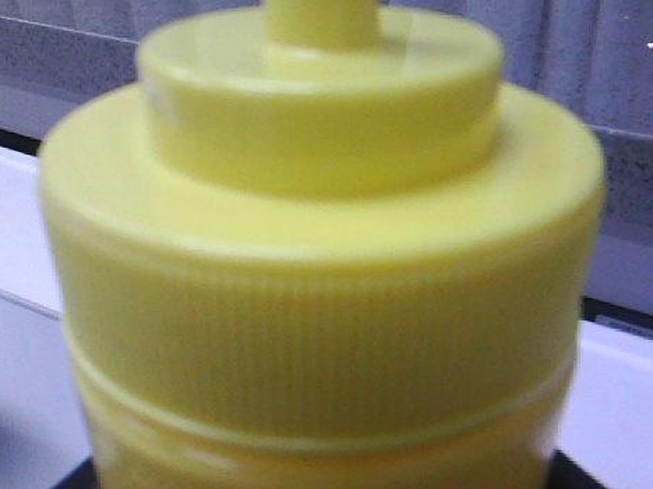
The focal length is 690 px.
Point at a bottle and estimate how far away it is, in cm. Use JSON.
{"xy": [323, 229], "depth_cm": 5.8}
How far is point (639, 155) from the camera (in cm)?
28.3
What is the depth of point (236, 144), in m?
0.062
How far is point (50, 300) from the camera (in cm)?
34.5
